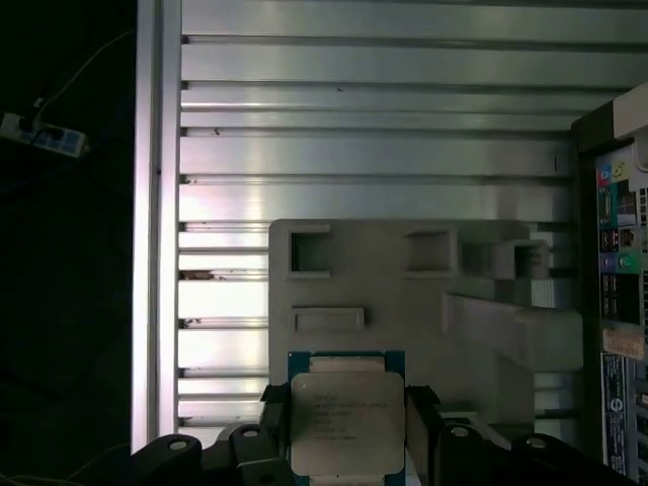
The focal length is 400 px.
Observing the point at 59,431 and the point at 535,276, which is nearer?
the point at 535,276

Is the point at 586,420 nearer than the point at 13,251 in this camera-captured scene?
Yes

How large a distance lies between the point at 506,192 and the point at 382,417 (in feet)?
0.861

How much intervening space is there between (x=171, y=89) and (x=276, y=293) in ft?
0.626

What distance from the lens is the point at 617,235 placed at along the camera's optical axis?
0.304 meters

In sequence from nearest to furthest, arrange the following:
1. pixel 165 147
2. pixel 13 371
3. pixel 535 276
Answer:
pixel 535 276 < pixel 165 147 < pixel 13 371

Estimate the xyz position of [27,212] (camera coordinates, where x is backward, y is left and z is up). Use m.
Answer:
(-1.102, 0.824, 0.100)

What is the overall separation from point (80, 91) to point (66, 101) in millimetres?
49

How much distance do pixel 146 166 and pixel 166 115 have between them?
0.150ft

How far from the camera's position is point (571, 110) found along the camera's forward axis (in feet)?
1.135

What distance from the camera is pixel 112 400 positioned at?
109.9cm

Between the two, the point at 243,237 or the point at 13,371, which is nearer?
the point at 243,237

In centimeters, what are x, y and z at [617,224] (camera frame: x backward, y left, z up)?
(-30.4, -22.5, 1.8)

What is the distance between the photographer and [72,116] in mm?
1128

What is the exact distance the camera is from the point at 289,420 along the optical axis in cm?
14.1

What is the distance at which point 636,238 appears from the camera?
0.286 m

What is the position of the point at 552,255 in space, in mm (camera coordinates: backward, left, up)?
(-340, -196, -7)

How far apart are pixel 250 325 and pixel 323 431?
0.195 meters

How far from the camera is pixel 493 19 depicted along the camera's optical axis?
346 millimetres

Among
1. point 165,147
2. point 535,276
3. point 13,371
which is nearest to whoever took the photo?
point 535,276

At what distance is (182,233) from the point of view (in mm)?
330

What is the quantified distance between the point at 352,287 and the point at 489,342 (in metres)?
0.114

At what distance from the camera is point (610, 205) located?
1.016 ft
